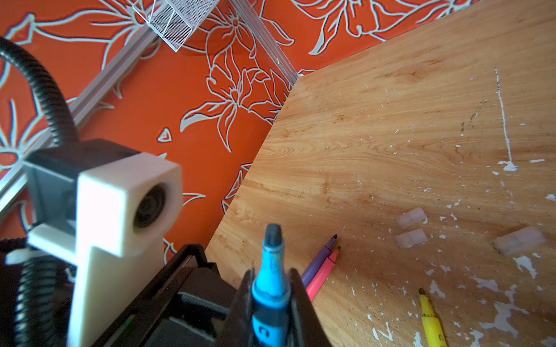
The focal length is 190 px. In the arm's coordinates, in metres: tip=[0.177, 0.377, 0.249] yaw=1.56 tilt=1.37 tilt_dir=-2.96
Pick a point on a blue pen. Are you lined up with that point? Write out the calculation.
Blue pen: pixel (272, 297)
Going straight down, the gripper lands at: (416, 340)
Error right in the picture ≈ 0.016 m, after correcting for the viewing angle (in raw pixels, the point is left of the landing spot)
Error up in the picture ≈ -0.013 m, after correcting for the viewing angle (in raw pixels, the point is above the landing spot)
Picture right, in the arm's axes = (cos(yaw), sin(yaw)) = (cos(1.56), sin(1.56)) = (0.011, 1.000)
Picture up, in the arm's axes = (-sin(yaw), cos(yaw)) = (-1.000, 0.011)
Move = error right * picture right + error up * picture up = 0.016 * (0.011, 1.000) + (-0.013) * (-1.000, 0.011) = (0.013, 0.016) m
Goal = tip + move = (0.177, 0.377) + (0.013, 0.016) = (0.190, 0.393) m
Length of the move = sqrt(0.013^2 + 0.016^2) = 0.021 m
Lined up (within 0.02 m)? 0.021 >= 0.02, so no
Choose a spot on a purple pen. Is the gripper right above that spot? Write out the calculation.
Purple pen: pixel (320, 258)
Going straight down, the gripper lands at: (416, 340)
Error right in the picture ≈ -0.086 m
Error up in the picture ≈ 0.105 m
Picture right, in the arm's axes = (cos(yaw), sin(yaw)) = (cos(1.56), sin(1.56)) = (0.011, 1.000)
Picture up, in the arm's axes = (-sin(yaw), cos(yaw)) = (-1.000, 0.011)
Move = error right * picture right + error up * picture up = -0.086 * (0.011, 1.000) + 0.105 * (-1.000, 0.011) = (-0.106, -0.085) m
Goal = tip + move = (0.177, 0.377) + (-0.106, -0.085) = (0.071, 0.292) m
Length of the move = sqrt((-0.106)^2 + (-0.085)^2) = 0.136 m
Lined up (within 0.02 m)? 0.136 >= 0.02, so no
